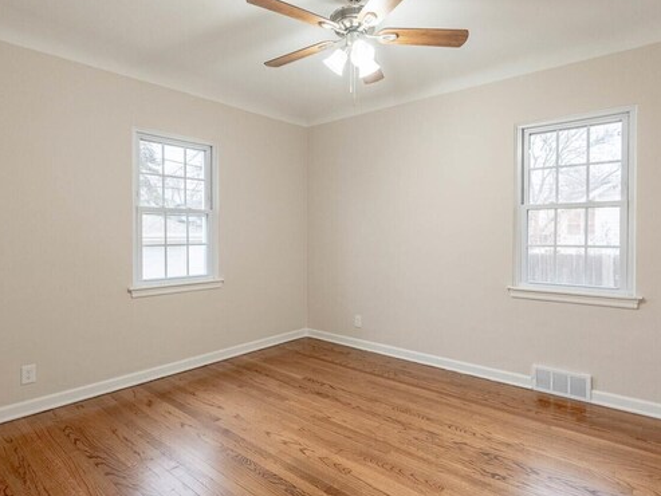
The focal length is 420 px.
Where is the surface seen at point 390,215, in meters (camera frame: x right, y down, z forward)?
(0.61, -0.34, 4.15)

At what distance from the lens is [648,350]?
9.38 ft

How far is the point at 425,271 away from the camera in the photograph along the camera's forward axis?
12.9ft

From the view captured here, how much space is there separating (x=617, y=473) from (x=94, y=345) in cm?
344

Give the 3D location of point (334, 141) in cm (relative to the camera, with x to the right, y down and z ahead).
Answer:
(5, -121, 460)

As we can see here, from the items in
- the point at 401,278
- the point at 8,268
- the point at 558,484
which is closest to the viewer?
the point at 558,484

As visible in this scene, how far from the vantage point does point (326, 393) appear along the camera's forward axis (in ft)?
10.8

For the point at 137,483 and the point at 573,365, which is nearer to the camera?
the point at 137,483

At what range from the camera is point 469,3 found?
2.38 metres

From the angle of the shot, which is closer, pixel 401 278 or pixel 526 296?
pixel 526 296

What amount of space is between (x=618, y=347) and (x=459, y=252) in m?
1.32

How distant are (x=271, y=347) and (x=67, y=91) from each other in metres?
2.98

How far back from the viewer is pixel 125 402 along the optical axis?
3.11 metres

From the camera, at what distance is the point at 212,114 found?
3.90 meters

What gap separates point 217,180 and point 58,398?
2146mm

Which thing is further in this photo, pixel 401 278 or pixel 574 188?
pixel 401 278

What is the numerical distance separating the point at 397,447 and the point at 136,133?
304cm

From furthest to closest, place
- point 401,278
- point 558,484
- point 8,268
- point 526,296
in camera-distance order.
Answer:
1. point 401,278
2. point 526,296
3. point 8,268
4. point 558,484

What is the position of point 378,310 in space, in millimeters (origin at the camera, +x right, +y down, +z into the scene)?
(496, 629, 4312)

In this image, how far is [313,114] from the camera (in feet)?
15.2

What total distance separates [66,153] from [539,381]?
395cm

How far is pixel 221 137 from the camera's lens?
4.00 metres

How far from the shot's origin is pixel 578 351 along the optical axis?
313 centimetres
